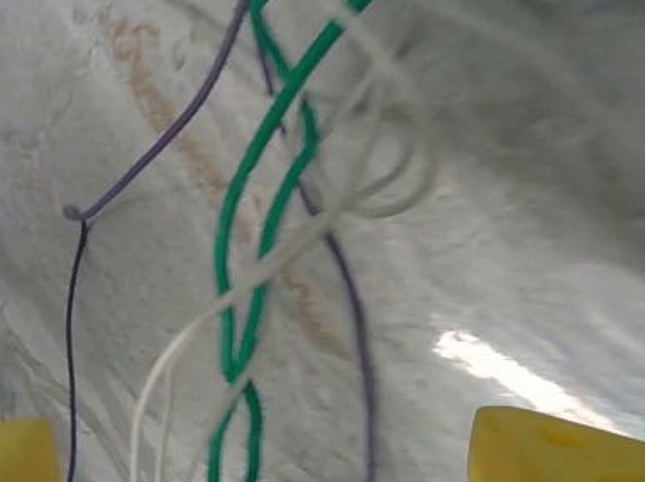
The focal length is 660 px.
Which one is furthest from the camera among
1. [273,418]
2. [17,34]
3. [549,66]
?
[17,34]

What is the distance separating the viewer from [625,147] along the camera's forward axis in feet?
0.398

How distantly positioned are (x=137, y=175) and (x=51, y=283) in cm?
6.7

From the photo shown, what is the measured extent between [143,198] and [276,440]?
80 millimetres

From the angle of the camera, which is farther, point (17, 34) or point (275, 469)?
point (17, 34)

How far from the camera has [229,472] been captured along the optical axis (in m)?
0.197

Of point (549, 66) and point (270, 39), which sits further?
point (270, 39)

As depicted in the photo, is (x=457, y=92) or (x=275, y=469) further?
(x=275, y=469)

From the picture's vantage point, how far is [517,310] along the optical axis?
13.8 centimetres

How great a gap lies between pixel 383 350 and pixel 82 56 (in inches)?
5.17

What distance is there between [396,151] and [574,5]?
0.147 feet

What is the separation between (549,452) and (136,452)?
0.173 m

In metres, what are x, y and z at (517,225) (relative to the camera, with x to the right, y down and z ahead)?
(0.038, -0.003, 0.135)

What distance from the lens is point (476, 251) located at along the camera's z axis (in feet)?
0.462

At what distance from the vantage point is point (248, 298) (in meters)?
0.179

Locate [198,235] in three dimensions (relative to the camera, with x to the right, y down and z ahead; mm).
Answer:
(-35, -1, 186)

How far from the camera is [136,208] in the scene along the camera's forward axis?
20.0 centimetres

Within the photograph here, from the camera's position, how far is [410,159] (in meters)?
0.145

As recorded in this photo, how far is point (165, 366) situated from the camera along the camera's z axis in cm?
20.5

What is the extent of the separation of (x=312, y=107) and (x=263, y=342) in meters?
0.065

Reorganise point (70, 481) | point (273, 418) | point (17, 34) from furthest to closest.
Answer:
point (70, 481) > point (17, 34) > point (273, 418)

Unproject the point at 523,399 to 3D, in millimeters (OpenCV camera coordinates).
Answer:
(41, 32, 141)

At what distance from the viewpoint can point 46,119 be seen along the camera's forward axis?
8.60 inches
